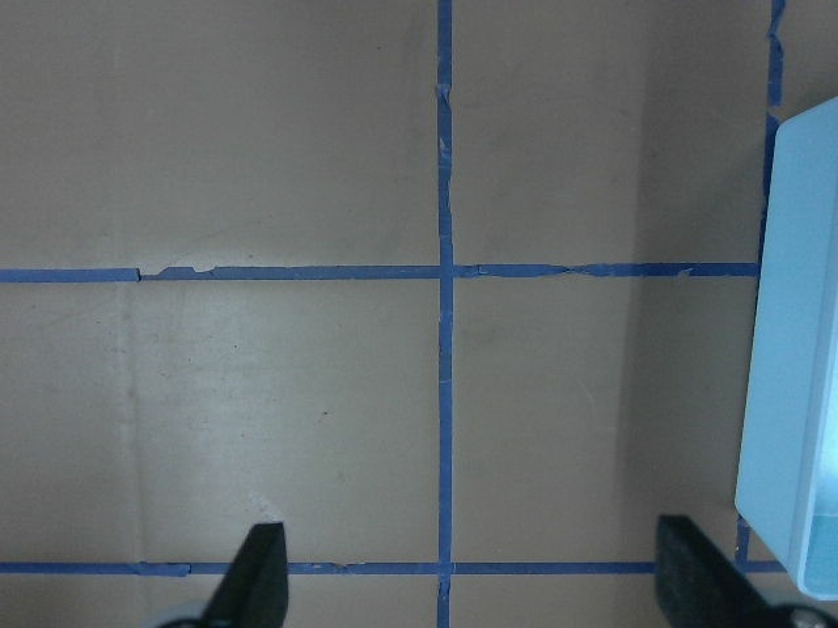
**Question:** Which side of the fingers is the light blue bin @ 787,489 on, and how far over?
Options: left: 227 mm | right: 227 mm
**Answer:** right: 227 mm

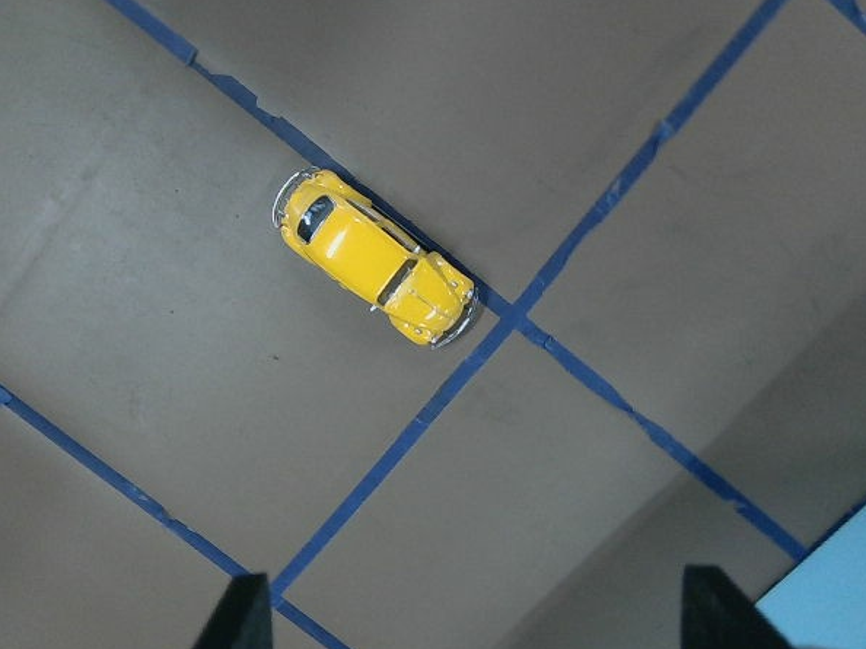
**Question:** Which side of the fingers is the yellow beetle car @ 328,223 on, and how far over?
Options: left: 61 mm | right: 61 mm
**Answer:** left: 61 mm

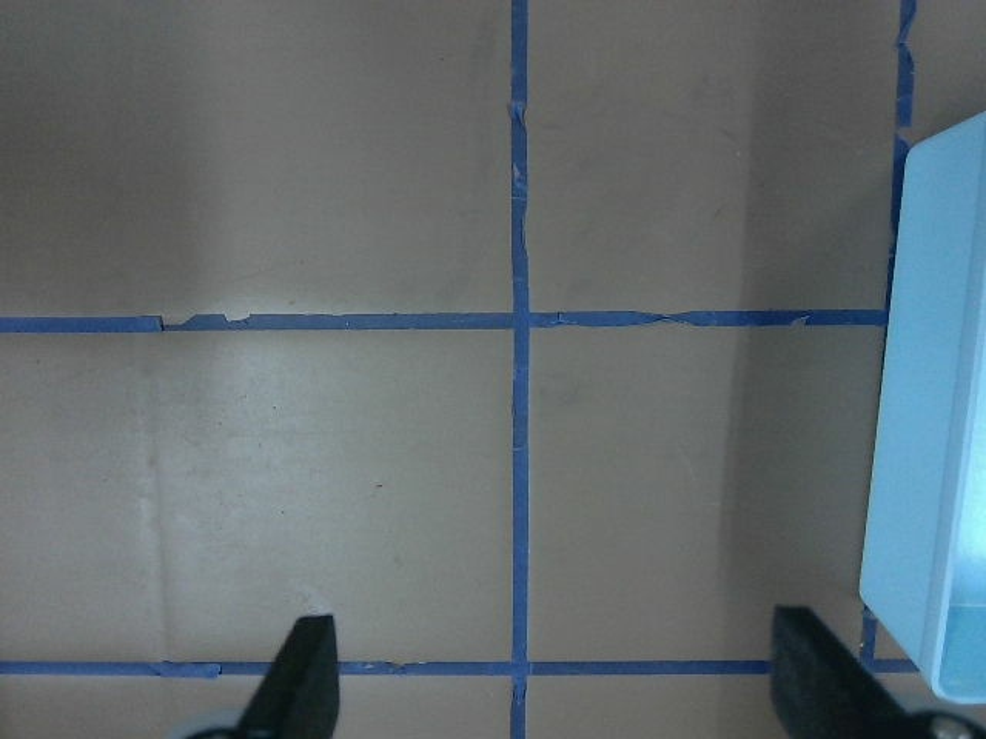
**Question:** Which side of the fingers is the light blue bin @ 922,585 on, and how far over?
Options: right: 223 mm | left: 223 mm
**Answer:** right: 223 mm

